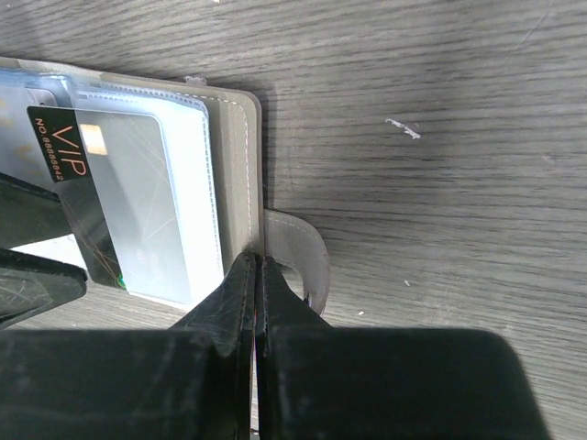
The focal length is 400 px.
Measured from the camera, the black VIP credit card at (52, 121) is 142 mm away.
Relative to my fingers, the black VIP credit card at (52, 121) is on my left.
